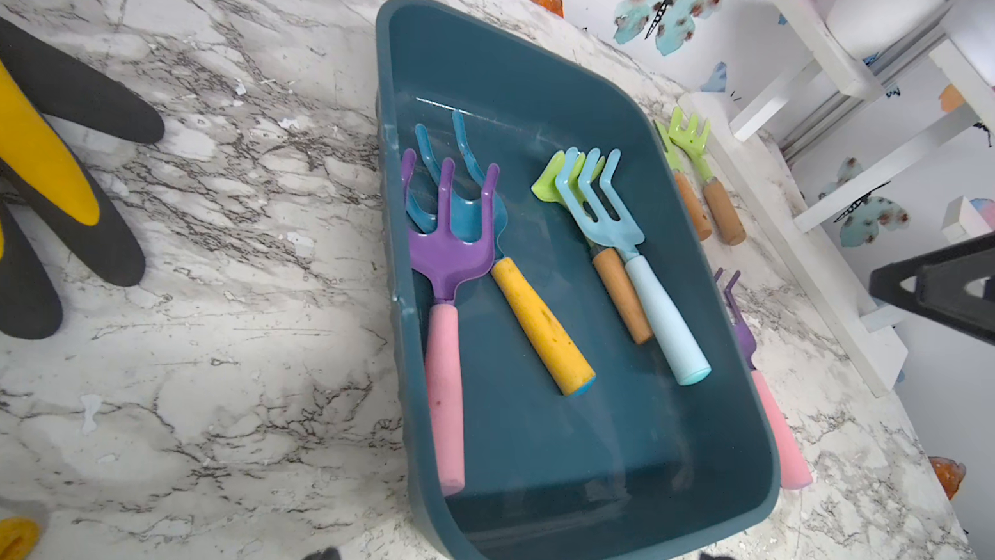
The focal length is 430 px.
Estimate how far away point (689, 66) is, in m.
0.680
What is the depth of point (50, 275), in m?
0.193
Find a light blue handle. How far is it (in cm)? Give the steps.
Position in the image: (674, 335)
Endpoints: (634, 256), (697, 382)
Size in pixels = √((697 - 634)² + (382 - 256)²) = 141 px
Actual size ≈ 10.5 cm
Distance from the camera = focal length × actual size / size in pixels = 430 × 10.5 / 141 = 32.0 cm
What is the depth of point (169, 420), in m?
0.193
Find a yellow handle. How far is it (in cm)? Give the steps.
Position in the image: (571, 372)
Endpoints: (498, 261), (583, 389)
Size in pixels = √((583 - 498)² + (389 - 261)²) = 154 px
Actual size ≈ 10.1 cm
Distance from the camera = focal length × actual size / size in pixels = 430 × 10.1 / 154 = 28.2 cm
